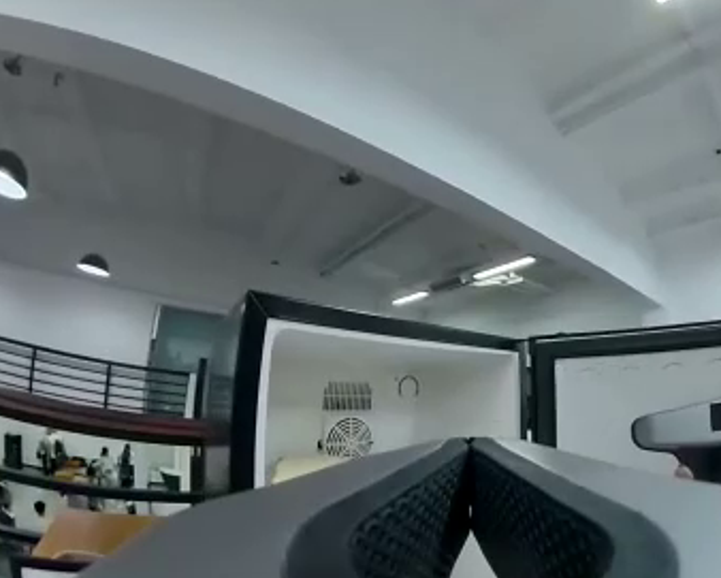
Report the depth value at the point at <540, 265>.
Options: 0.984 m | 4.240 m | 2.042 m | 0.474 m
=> 4.240 m
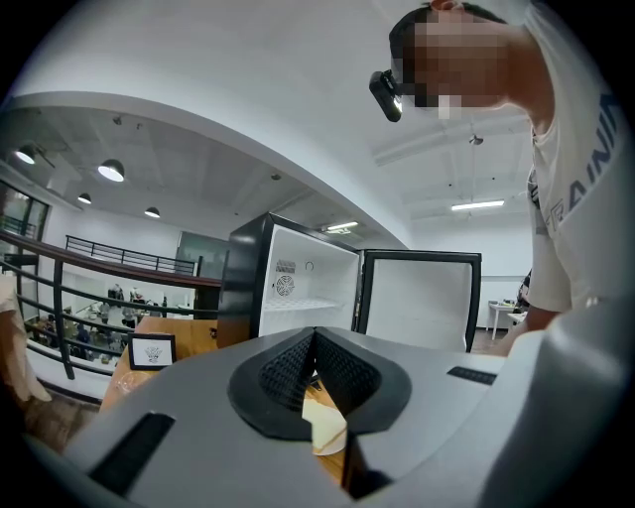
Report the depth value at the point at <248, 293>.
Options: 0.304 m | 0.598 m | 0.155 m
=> 0.304 m
